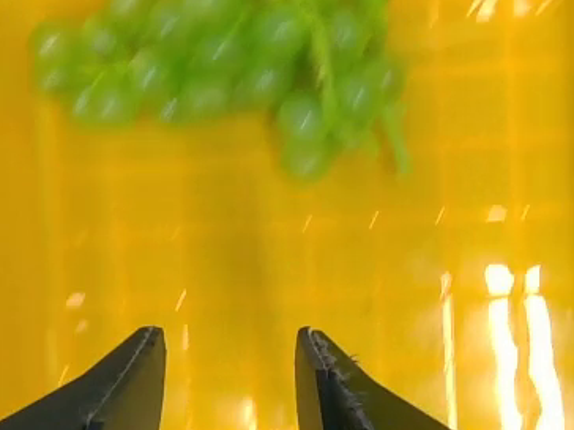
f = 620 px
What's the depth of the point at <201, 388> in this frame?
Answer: approx. 238 mm
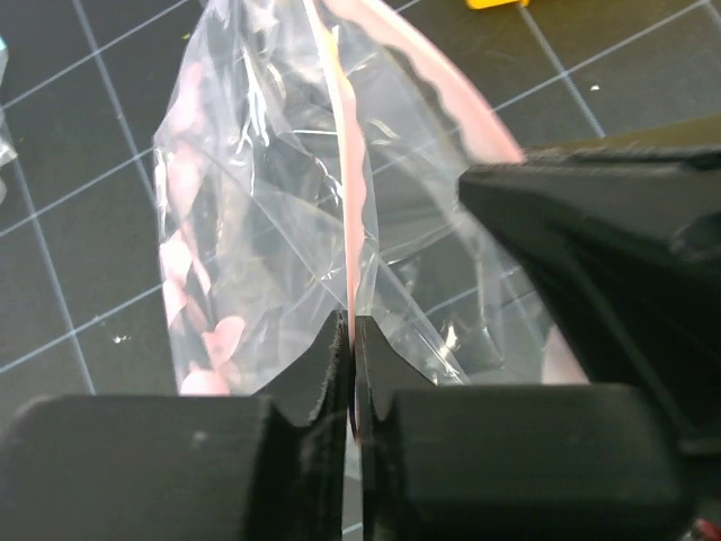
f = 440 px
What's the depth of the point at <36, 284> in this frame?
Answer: approx. 360 mm
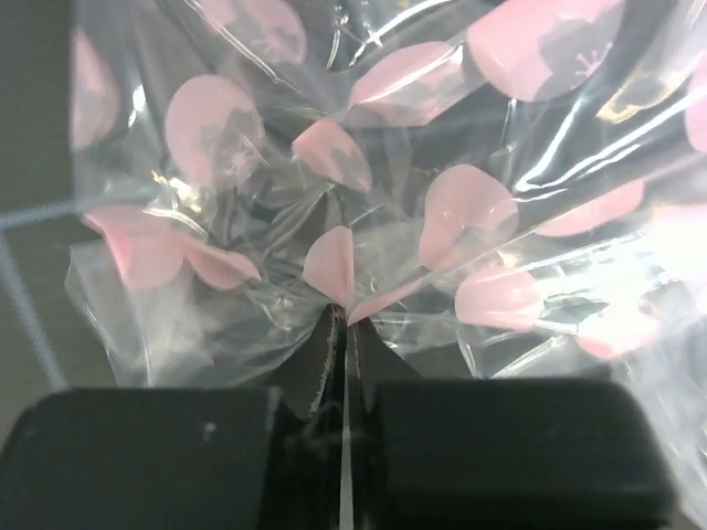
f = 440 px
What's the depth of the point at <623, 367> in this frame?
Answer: approx. 183 mm
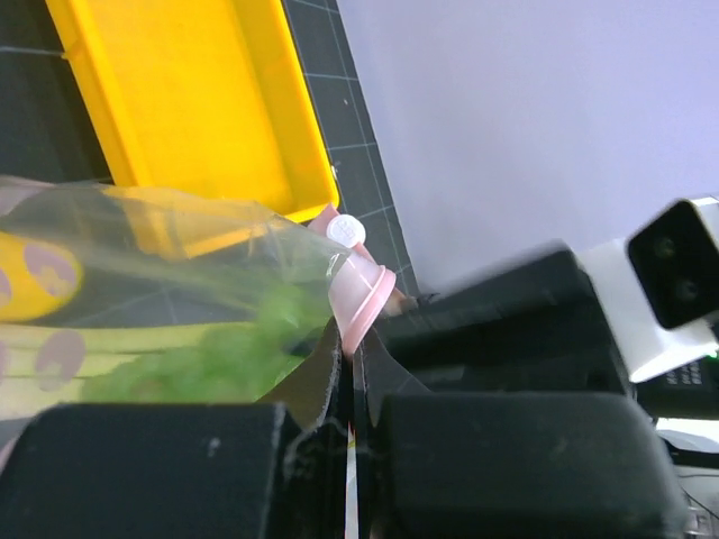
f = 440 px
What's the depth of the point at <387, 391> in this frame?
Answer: approx. 85 mm
